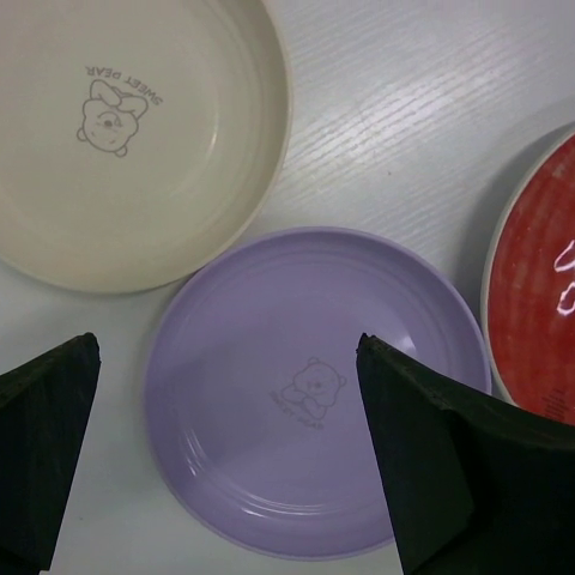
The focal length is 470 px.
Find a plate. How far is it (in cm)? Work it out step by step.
Pixel: (258, 428)
Endpoints: (211, 529), (394, 246)
Apparent span = sqrt((394 - 211)^2 + (529 - 246)^2) = 337 px
Actual span ≈ 20.5 cm
Distance = focal length * actual span / apparent span = 470 * 20.5 / 337 = 28.6 cm
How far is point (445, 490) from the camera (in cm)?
8.5
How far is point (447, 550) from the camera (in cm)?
8.5
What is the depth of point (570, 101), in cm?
26.5
